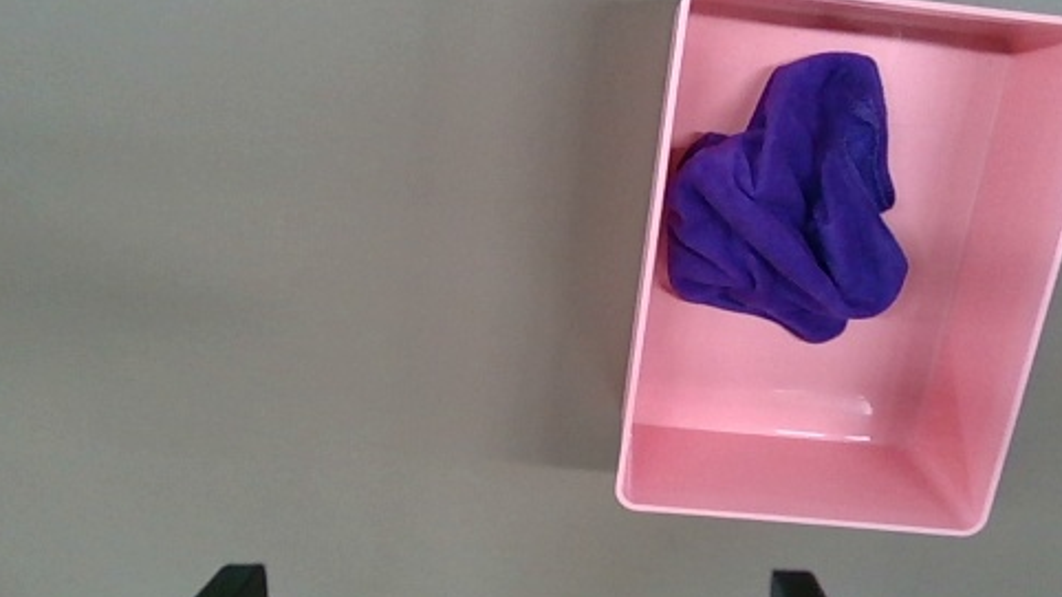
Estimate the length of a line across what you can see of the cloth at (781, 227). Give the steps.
True size ≈ 16.9 cm
Edge pixels: (762, 90), (796, 335)
Apparent size = √((796 - 762)² + (335 - 90)²) = 247 px
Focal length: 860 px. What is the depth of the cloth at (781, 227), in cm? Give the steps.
Distance = focal length × true size / apparent size = 860 × 16.9 / 247 = 58.8 cm
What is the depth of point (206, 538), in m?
0.65
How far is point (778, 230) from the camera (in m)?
0.54
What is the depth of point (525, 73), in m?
0.55
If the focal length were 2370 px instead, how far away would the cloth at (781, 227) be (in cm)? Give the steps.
Distance = focal length × true size / apparent size = 2370 × 16.9 / 247 = 162.2 cm
